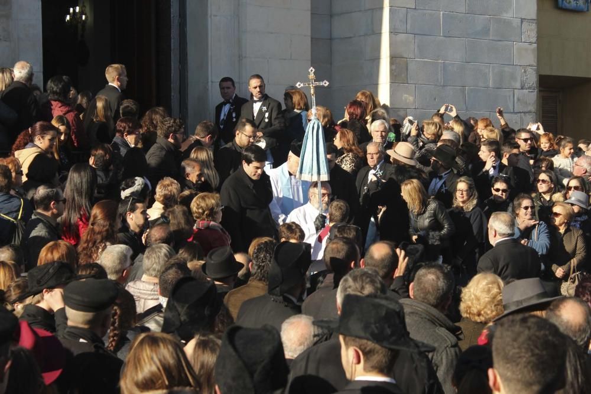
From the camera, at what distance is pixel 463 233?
33.1 ft

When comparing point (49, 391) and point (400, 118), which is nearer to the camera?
point (49, 391)

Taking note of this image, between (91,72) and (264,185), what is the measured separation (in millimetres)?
11347

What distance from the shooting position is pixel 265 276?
21.0ft

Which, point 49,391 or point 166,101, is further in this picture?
point 166,101

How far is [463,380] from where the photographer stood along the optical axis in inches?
170

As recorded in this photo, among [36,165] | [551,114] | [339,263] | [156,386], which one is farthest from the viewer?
[551,114]

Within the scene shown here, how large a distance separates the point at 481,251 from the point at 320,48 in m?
6.53

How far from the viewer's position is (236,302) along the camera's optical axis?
6242 mm

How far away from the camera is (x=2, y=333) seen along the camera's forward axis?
3.91m

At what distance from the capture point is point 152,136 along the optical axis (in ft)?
34.1

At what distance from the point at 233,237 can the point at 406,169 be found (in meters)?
2.25

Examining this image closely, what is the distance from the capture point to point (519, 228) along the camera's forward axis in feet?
32.3

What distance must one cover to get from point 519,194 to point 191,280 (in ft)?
19.4

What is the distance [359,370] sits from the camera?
3.93m

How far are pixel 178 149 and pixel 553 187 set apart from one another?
460cm

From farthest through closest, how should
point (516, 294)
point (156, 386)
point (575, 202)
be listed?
point (575, 202)
point (516, 294)
point (156, 386)

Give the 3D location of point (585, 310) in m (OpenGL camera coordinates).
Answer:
(1.48, -0.58, -4.80)

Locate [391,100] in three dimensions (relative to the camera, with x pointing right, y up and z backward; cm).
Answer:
(155, 157, -1521)

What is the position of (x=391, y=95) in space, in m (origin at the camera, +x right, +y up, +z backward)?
(1.55, 1.64, -15.22)

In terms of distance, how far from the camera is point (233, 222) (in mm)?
9445

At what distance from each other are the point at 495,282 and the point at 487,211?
16.8ft

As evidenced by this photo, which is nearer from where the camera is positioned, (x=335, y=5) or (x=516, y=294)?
(x=516, y=294)
